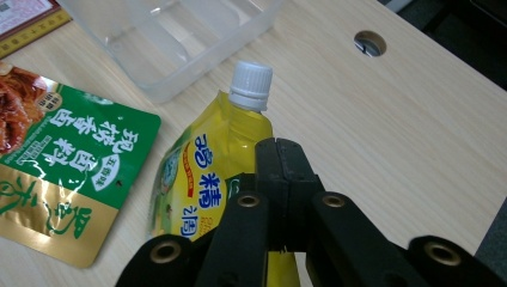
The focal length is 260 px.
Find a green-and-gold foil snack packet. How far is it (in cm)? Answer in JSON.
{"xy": [77, 138], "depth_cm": 27.3}
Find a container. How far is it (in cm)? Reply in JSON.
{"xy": [168, 38], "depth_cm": 34.4}
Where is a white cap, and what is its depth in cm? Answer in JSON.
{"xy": [250, 85], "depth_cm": 13.6}
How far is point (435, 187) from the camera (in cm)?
30.3
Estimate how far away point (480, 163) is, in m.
0.321
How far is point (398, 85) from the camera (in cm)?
35.4
